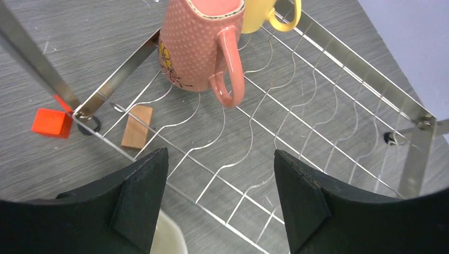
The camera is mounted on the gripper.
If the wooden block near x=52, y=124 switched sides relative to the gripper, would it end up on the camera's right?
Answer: yes
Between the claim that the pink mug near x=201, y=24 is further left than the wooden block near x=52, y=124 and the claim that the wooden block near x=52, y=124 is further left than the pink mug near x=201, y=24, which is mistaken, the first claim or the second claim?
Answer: the first claim
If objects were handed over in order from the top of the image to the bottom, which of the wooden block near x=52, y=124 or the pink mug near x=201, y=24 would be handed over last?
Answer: the wooden block
